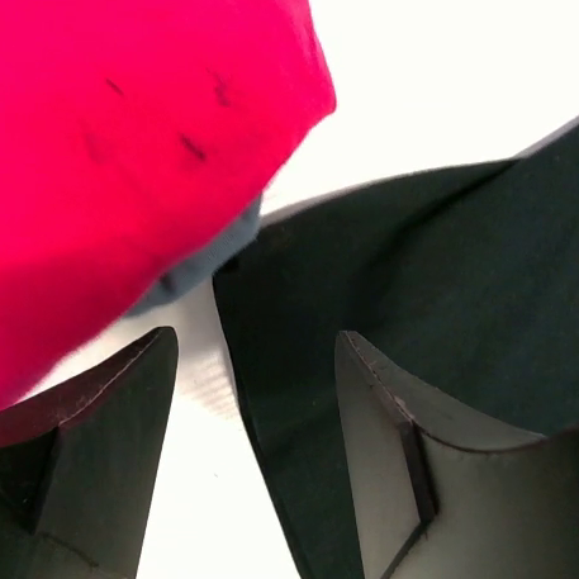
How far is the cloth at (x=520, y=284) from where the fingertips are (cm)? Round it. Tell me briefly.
The separation between the fingertips and the cloth at (x=520, y=284) measures 13 cm.
